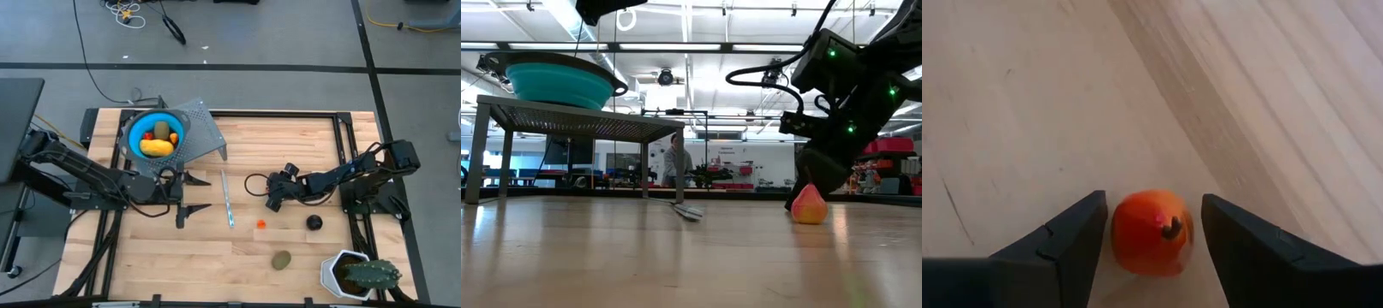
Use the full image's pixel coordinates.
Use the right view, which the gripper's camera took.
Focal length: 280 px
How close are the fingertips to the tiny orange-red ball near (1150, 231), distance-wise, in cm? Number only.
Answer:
2.3
